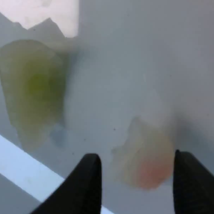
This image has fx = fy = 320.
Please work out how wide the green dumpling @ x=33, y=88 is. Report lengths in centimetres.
3.7 cm
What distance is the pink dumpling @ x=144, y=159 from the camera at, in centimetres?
17.6 cm
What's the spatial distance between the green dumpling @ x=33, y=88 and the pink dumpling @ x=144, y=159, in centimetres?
7.3 cm
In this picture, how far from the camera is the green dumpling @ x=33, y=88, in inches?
7.0 in
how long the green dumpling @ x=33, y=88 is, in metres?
0.055 m
